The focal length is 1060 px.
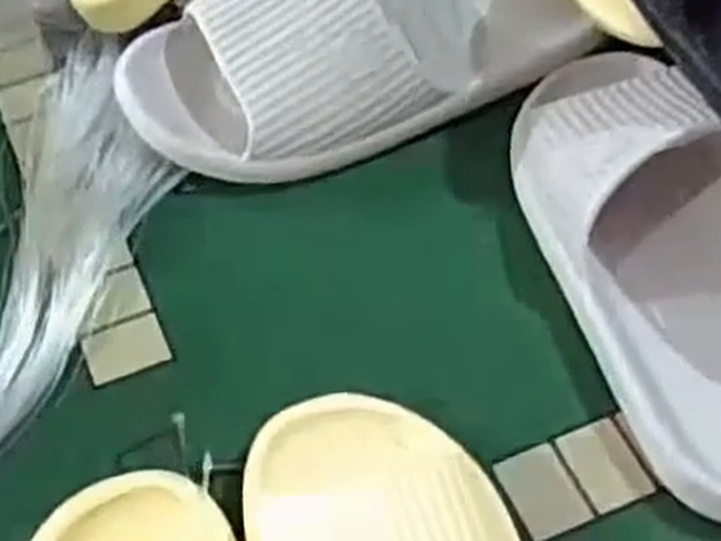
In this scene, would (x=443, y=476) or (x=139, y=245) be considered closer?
(x=443, y=476)

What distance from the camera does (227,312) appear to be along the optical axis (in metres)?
0.519

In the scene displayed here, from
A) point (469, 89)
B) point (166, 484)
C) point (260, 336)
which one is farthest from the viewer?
point (469, 89)

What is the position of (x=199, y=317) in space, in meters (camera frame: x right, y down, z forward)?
(-0.079, 0.023, 0.517)

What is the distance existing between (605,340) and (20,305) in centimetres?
27.6

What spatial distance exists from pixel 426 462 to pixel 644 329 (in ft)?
0.400

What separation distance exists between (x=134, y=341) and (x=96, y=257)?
0.163 feet

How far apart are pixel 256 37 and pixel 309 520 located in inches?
9.84

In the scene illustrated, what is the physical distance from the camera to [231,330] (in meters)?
0.514

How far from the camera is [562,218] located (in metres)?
0.510

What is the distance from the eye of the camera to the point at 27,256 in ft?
1.703

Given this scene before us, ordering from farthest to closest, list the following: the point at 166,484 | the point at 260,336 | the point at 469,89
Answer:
the point at 469,89 → the point at 260,336 → the point at 166,484

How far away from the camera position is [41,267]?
0.517 meters

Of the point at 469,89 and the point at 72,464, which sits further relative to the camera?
the point at 469,89

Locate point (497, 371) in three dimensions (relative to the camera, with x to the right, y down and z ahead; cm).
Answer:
(6.4, 4.7, 49.8)

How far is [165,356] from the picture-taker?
507 millimetres

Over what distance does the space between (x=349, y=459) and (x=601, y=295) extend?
140mm

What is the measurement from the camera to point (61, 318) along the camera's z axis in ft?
1.663

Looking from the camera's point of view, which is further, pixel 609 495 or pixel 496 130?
pixel 496 130

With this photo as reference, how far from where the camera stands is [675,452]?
46.1 cm

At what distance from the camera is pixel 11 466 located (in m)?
0.470

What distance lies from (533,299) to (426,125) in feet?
0.373

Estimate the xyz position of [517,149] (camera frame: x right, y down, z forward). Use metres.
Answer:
(0.082, -0.064, 0.562)
